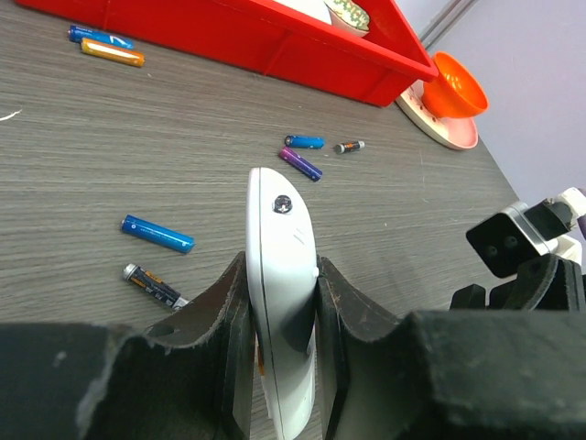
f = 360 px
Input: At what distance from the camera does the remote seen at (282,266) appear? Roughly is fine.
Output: 10cm, roughly.
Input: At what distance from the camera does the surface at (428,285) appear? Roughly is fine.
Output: 34cm, roughly.
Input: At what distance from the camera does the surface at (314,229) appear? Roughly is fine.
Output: 30cm, roughly.
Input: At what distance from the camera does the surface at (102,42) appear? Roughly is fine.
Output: 26cm, roughly.
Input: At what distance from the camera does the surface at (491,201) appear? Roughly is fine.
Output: 53cm, roughly.
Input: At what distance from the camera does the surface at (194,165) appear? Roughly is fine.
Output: 27cm, roughly.
